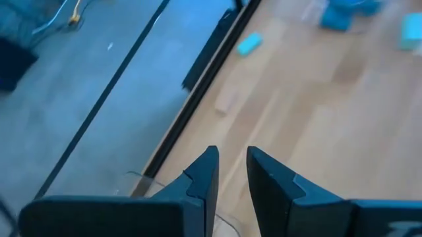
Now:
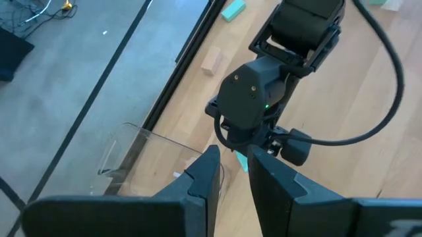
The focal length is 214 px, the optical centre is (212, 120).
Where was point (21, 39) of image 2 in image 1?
[25, 51]
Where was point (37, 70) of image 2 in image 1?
[40, 82]
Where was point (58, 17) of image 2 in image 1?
[64, 29]
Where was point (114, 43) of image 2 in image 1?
[119, 58]
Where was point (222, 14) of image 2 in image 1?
[237, 49]
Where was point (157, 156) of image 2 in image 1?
hidden
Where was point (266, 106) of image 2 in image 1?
hidden
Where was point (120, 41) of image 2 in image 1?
[125, 57]
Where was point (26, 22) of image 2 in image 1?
[33, 33]
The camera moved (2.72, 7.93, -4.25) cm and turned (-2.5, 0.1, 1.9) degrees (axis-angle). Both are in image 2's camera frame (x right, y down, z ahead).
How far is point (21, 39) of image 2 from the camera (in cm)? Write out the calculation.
Match in image 1: (25, 51)
Lens distortion: small
Without the rotation = (25, 51) rotated by (2.5, -0.1, -1.9) degrees = (19, 47)
Parallax in y = 47 - 39 = 8 px, too small to triangulate
Depth ~ 180.1 cm
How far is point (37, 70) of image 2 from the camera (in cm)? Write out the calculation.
Match in image 1: (40, 82)
Lens distortion: small
Without the rotation = (40, 82) rotated by (2.5, -0.1, -1.9) degrees = (37, 78)
Parallax in y = 78 - 70 = 8 px, too small to triangulate
Depth ~ 179.8 cm
